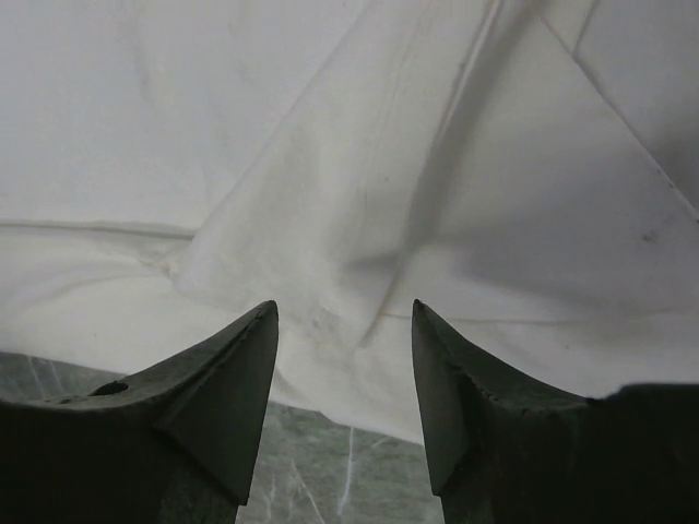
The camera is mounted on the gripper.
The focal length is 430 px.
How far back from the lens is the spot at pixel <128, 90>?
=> From the lens, the spot at pixel <128, 90> is about 19.4 centimetres away.
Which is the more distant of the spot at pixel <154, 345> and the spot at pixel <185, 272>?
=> In this photo, of the spot at pixel <154, 345> and the spot at pixel <185, 272>, the more distant one is the spot at pixel <154, 345>.
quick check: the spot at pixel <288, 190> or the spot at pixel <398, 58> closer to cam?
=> Of the spot at pixel <288, 190> and the spot at pixel <398, 58>, the one in front from the camera's view is the spot at pixel <398, 58>.
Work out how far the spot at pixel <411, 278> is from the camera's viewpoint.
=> The estimated depth of the spot at pixel <411, 278> from the camera is 18.0 centimetres.
